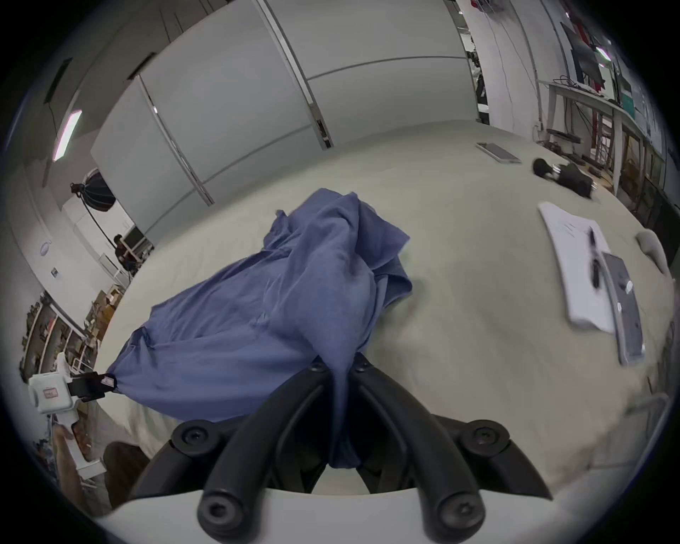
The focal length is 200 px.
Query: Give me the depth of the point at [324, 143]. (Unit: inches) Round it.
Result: 47 in
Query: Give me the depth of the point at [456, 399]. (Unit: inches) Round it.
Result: 5 in
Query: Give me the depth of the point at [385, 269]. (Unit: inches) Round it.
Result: 8 in
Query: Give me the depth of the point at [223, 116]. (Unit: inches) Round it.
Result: 37 in
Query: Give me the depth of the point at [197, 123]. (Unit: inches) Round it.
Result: 36 in
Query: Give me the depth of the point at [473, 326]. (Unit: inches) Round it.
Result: 7 in
